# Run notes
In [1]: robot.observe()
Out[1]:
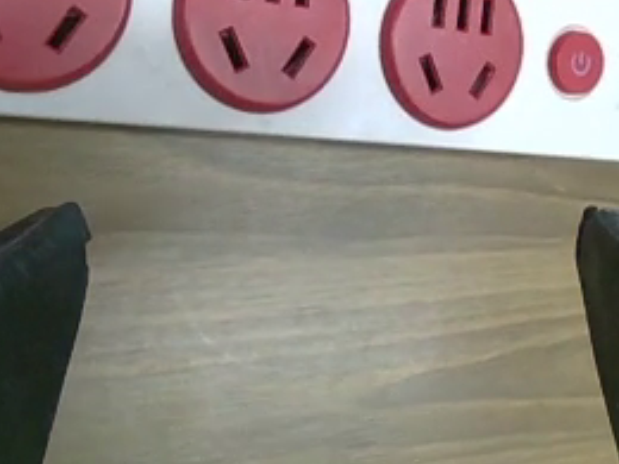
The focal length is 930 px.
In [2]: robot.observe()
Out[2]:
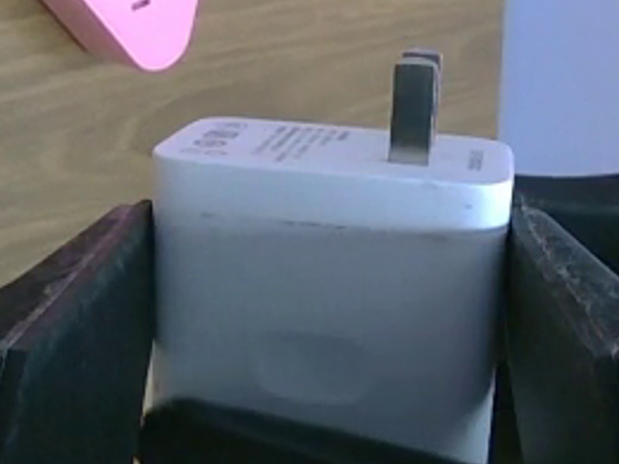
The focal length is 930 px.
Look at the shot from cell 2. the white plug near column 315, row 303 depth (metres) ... 0.14
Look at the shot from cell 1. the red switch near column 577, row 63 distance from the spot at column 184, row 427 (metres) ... 0.12
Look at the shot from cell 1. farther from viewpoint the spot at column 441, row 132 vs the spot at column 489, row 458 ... spot at column 489, row 458
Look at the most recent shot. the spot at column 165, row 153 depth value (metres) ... 0.14
